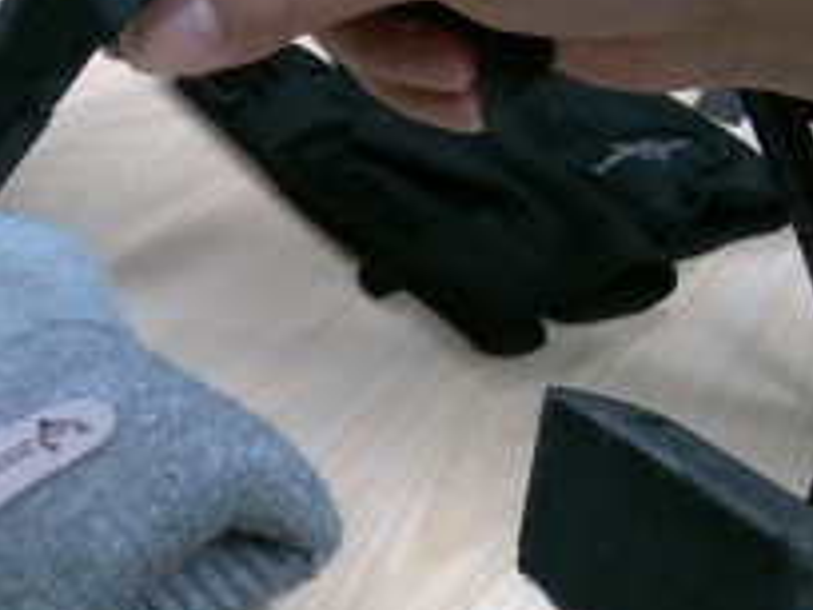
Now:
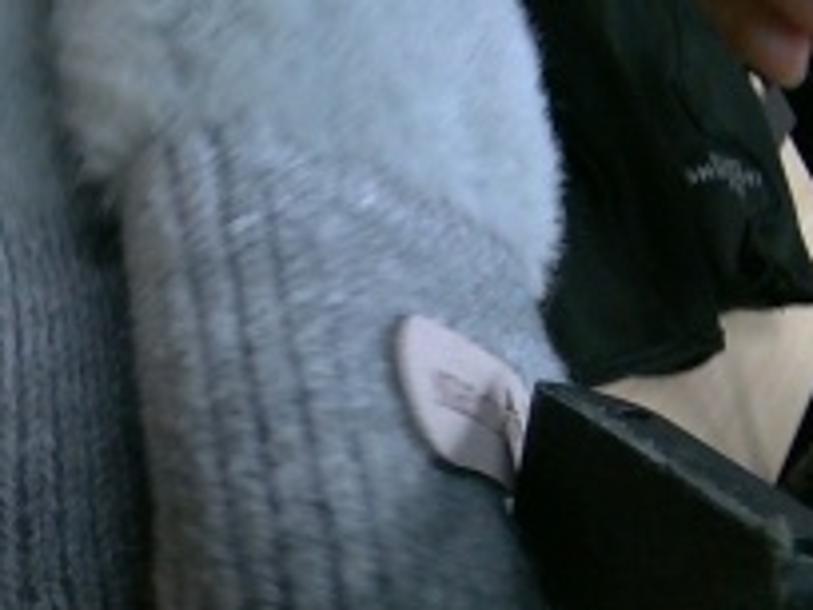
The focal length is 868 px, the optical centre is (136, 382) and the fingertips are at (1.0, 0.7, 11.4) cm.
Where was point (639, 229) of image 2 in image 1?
[547, 216]
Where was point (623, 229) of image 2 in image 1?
[534, 221]
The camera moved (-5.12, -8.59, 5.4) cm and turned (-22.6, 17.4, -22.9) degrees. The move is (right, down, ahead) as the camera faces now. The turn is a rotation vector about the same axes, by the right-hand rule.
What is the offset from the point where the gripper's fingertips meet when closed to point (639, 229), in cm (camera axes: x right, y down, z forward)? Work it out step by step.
In image 1: (547, 216)
Lens distortion: small
With the camera's turn undone = (547, 216) rotated by (22.6, -17.4, 22.9) degrees = (391, -3)
Disparity in x = 391 - 639 = -248 px
Pixels from centre = 391 - 136 = 255 px
Depth = (focal length * move right - pixels from centre * move ahead) / disparity = (868 * (-5.12) - 255 * 5.4) / (-248) = (-4444.16 - 1377) / (-248) = -5821.16 / (-248) = 23.5 cm
Right of the camera = (x - centre x) * depth / focal length = (639 - 136) * 23.5 / 868 = 13.6 cm
Down from the camera = (y - centre y) * depth / focal length = (229 - 382) * 23.5 / 868 = -4.1 cm
From the fingertips = (right, down, depth) - fingertips = (13.6, -4.1, 23.5) - (1.0, 0.7, 11.4) = (12.6, -4.8, 12.1) cm
Between the fingers? no
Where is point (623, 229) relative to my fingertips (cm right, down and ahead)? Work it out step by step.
In image 1: (534, 221)
Lens distortion: small
With the camera's turn undone = (534, 221) rotated by (22.6, -17.4, 22.9) degrees = (378, -4)
Disparity in x = 378 - 623 = -245 px
Pixels from centre = 378 - 136 = 242 px
Depth = (focal length * move right - pixels from centre * move ahead) / disparity = (868 * (-5.12) - 242 * 5.4) / (-245) = (-4444.16 - 1306.8) / (-245) = -5750.96 / (-245) = 23.5 cm
Right of the camera = (x - centre x) * depth / focal length = (623 - 136) * 23.5 / 868 = 13.2 cm
Down from the camera = (y - centre y) * depth / focal length = (229 - 382) * 23.5 / 868 = -4.1 cm
From the fingertips = (right, down, depth) - fingertips = (13.2, -4.1, 23.5) - (1.0, 0.7, 11.4) = (12.2, -4.8, 12.1) cm
Between the fingers? no
